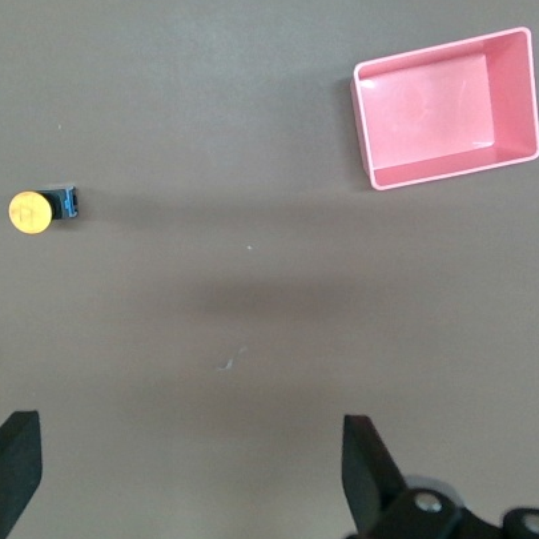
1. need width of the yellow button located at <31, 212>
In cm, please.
3.8 centimetres.
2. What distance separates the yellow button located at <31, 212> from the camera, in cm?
46.5 centimetres.
